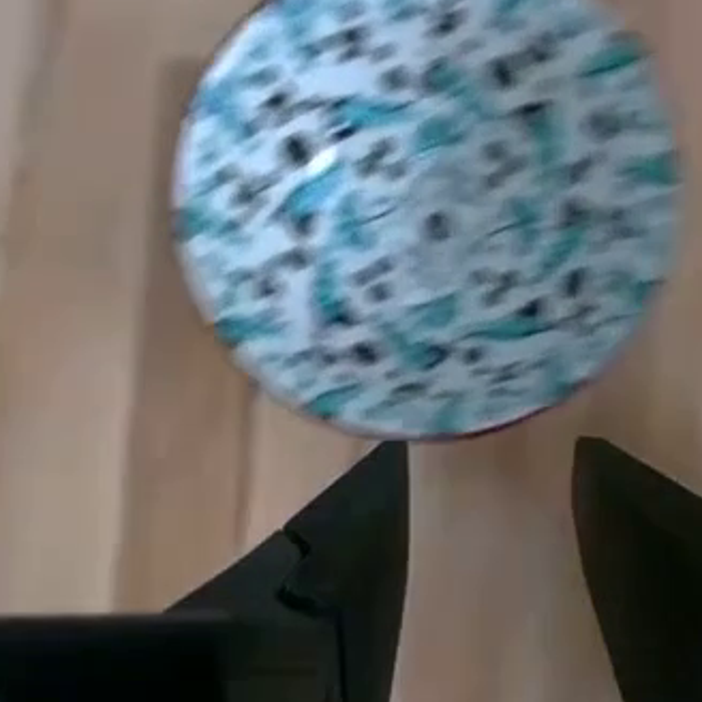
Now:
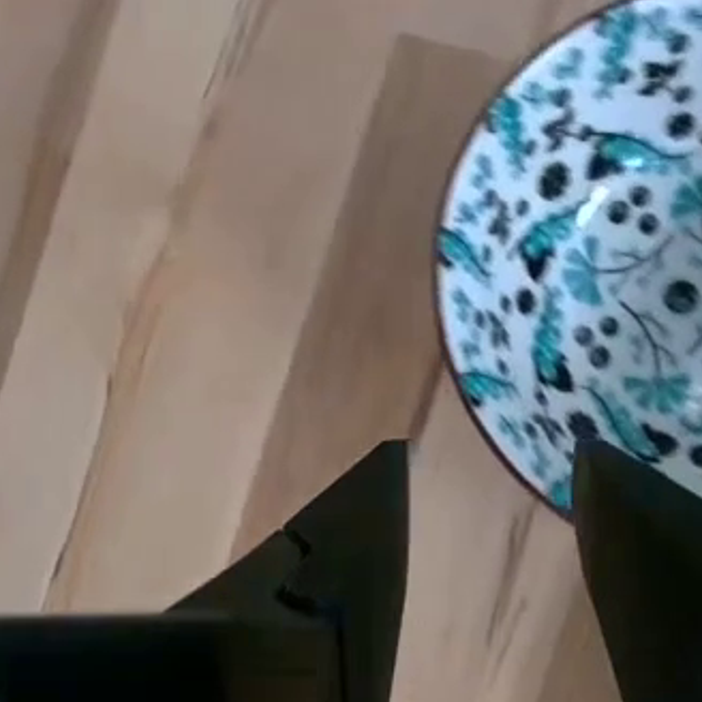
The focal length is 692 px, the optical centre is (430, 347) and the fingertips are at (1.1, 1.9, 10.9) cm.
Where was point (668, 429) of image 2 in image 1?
[443, 340]
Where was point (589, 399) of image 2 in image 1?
[371, 330]
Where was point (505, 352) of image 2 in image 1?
[270, 302]
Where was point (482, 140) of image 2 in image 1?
[198, 125]
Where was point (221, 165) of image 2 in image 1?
[36, 207]
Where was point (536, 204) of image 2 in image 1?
[287, 174]
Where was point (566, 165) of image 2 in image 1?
[304, 134]
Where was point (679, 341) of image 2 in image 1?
[446, 264]
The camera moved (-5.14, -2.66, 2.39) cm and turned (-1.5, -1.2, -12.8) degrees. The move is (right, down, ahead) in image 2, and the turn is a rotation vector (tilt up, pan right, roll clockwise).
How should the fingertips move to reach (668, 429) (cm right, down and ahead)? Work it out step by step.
Same point in image 1: (443, 340)
Lens distortion: small
With the camera's turn undone = (443, 340) rotated by (1.5, 1.2, 12.8) degrees = (461, 327)
Shift in x = 461 - 668 = -207 px
Pixels from centre = 461 - 430 = 31 px
Depth = (focal length · move right - pixels from centre · move ahead) / shift = (692 · (-5.14) - 31 · 2.39) / (-207) = (-3556.88 - 74.09) / (-207) = -3630.97 / (-207) = 17.5 cm
Right of the camera = (x - centre x) · depth / focal length = (668 - 430) · 17.5 / 692 = 6.0 cm
Down from the camera = (y - centre y) · depth / focal length = (429 - 347) · 17.5 / 692 = 2.1 cm
From the fingertips = (right, down, depth) - fingertips = (6.0, 2.1, 17.5) - (1.1, 1.9, 10.9) = (4.9, 0.2, 6.6) cm
Between the fingers? no
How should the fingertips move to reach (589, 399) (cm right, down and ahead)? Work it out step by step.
Same point in image 1: (371, 330)
Lens distortion: small
With the camera's turn undone = (371, 330) rotated by (1.5, 1.2, 12.8) degrees = (393, 301)
Shift in x = 393 - 589 = -196 px
Pixels from centre = 393 - 430 = -37 px
Depth = (focal length · move right - pixels from centre · move ahead) / shift = (692 · (-5.14) - (-37) · 2.39) / (-196) = (-3556.88 - (-88.43)) / (-196) = -3468.45 / (-196) = 17.7 cm
Right of the camera = (x - centre x) · depth / focal length = (589 - 430) · 17.7 / 692 = 4.1 cm
Down from the camera = (y - centre y) · depth / focal length = (399 - 347) · 17.7 / 692 = 1.3 cm
From the fingertips = (right, down, depth) - fingertips = (4.1, 1.3, 17.7) - (1.1, 1.9, 10.9) = (3.0, -0.6, 6.8) cm
Between the fingers? no
